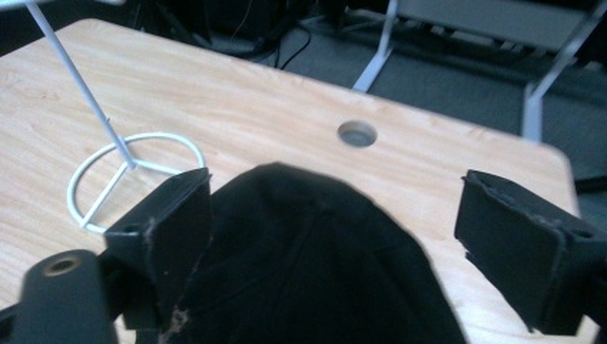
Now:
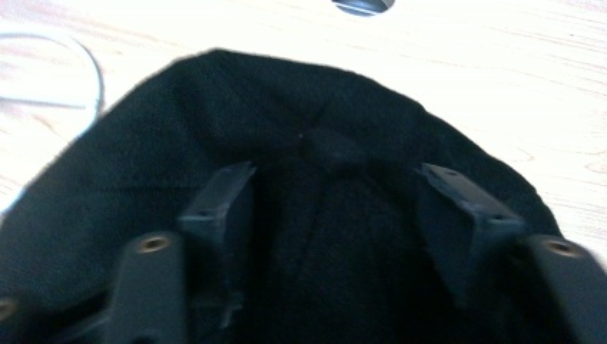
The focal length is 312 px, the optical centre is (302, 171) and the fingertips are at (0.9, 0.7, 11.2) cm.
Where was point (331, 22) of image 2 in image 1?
[338, 150]
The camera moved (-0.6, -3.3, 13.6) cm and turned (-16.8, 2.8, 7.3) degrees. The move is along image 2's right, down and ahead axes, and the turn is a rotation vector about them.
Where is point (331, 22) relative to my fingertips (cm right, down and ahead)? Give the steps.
In image 1: (338, 150)
Lens distortion: small
Corrected for the turn = (338, 150) rotated by (16.8, -2.8, -7.3) degrees = (315, 50)
Disparity in y = 50 - 22 = 28 px
Pixels from centre = 50 - 171 = -121 px
Depth = (focal length * move down - pixels from centre * move ahead) / disparity = (312 * (-3.3) - (-121) * 13.6) / 28 = (-1029.6 - (-1645.6)) / 28 = 616 / 28 = 22.0 cm
Right of the camera = (x - centre x) * depth / focal length = (331 - 302) * 22.0 / 312 = 2.0 cm
Down from the camera = (y - centre y) * depth / focal length = (22 - 171) * 22.0 / 312 = -10.5 cm
From the fingertips = (right, down, depth) - fingertips = (2.0, -10.5, 22.0) - (0.9, 0.7, 11.2) = (1.1, -11.2, 10.8) cm
Would the fingertips close on that exact spot? no
